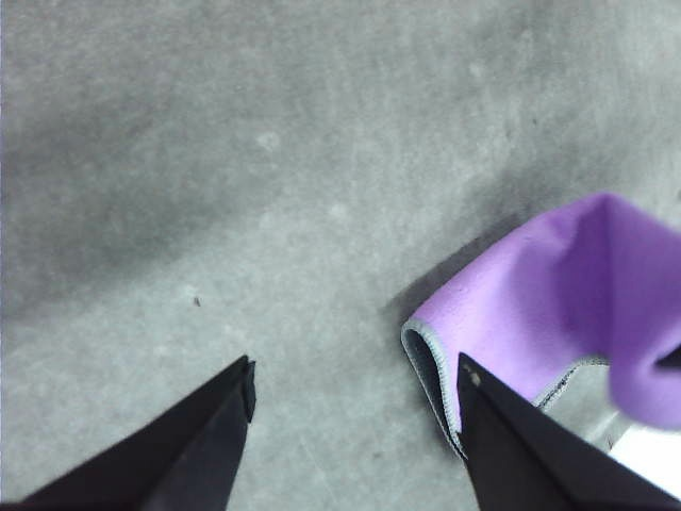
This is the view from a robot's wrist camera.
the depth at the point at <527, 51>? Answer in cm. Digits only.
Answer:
28.5
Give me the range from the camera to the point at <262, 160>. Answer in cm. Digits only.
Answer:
20.0
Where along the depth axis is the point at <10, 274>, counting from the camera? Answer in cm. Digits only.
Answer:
15.6
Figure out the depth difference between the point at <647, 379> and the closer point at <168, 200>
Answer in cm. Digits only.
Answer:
4.7
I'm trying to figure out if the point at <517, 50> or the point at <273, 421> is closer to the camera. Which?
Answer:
point at <273, 421>
